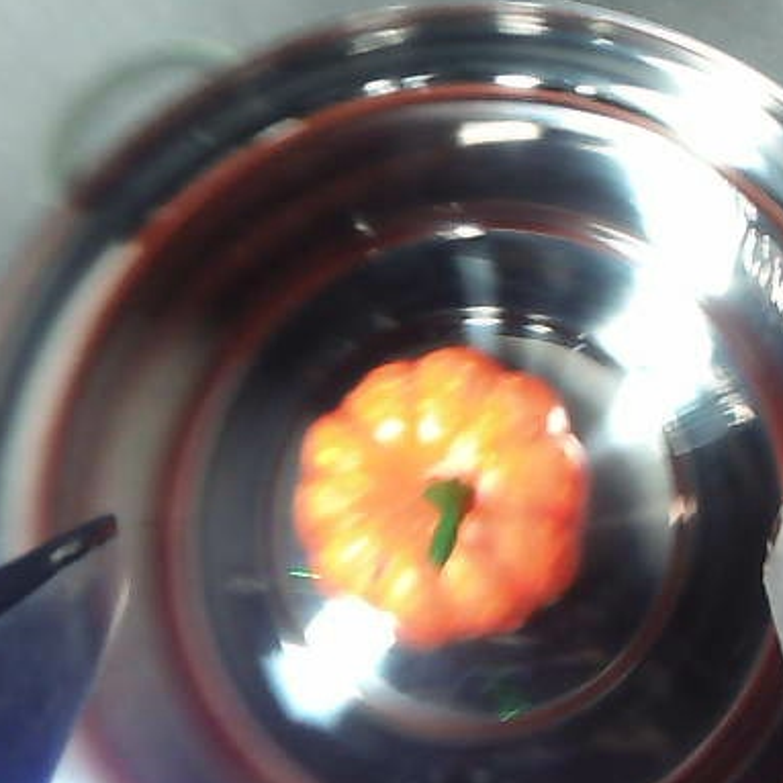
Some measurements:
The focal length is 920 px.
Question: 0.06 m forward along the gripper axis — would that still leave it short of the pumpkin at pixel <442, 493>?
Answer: yes

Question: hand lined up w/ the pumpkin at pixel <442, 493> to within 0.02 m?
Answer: no

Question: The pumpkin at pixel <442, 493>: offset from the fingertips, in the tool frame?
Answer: left 0.001 m, down 0.037 m, forward 0.080 m

